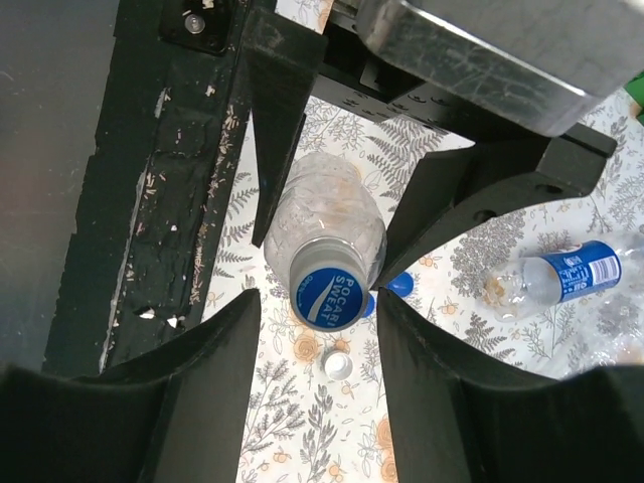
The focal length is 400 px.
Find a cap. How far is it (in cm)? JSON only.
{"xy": [327, 281], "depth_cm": 14.4}
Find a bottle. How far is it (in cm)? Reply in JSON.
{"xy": [325, 244], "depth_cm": 16.2}
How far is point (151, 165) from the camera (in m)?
0.406
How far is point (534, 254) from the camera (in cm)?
47.1
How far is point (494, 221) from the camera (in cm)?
46.2
